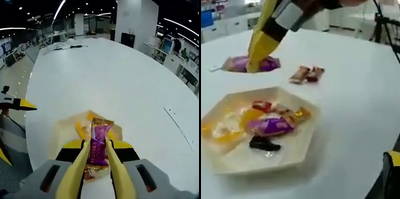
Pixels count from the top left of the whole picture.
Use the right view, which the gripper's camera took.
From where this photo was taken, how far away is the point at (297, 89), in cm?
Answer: 40.6 centimeters
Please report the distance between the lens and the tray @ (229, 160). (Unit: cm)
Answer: 21.9 centimeters
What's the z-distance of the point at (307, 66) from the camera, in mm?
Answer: 527 millimeters
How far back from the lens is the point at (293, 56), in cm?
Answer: 60.1 centimeters
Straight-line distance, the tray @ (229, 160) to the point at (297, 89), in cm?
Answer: 24.4 centimeters
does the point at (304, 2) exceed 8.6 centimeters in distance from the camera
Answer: yes
